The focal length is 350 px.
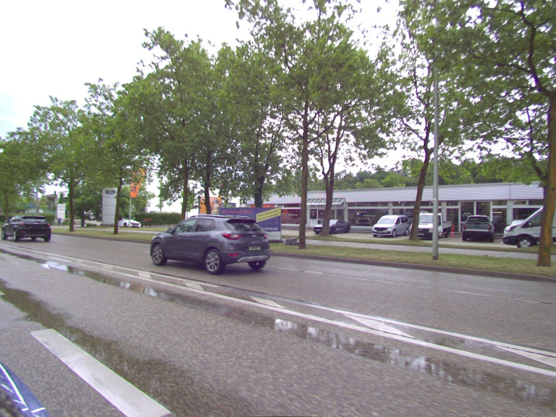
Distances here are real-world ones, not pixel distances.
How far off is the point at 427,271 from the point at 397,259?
173 cm

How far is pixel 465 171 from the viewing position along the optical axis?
20118mm

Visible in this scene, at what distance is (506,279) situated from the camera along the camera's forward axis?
9048mm

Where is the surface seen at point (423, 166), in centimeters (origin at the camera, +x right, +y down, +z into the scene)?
(937, -261, 2215)

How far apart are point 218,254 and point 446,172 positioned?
54.9ft

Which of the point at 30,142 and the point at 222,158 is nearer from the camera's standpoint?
the point at 222,158

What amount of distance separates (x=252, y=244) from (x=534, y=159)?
46.4ft

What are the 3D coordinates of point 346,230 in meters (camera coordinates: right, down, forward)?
(6.81, 2.10, 34.18)

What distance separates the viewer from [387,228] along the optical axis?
2811cm

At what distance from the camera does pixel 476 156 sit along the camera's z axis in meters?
18.7

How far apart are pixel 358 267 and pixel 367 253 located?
10.5 feet

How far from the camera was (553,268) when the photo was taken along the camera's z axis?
32.2 ft

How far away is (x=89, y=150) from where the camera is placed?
26.0m

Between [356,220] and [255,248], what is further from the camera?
[356,220]

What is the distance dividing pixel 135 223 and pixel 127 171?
19.0 m

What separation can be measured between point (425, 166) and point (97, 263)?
63.4 ft

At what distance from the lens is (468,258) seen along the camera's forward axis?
11.9 meters

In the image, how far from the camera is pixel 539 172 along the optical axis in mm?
15021

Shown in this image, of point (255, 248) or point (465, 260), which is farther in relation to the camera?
point (465, 260)

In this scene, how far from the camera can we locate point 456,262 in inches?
428

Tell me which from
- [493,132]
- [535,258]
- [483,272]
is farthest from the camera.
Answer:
[493,132]

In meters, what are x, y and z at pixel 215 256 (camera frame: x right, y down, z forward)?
(-1.52, 1.14, 8.55)

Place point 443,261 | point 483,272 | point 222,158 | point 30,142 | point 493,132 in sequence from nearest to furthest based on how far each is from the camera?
point 483,272 < point 443,261 < point 493,132 < point 222,158 < point 30,142
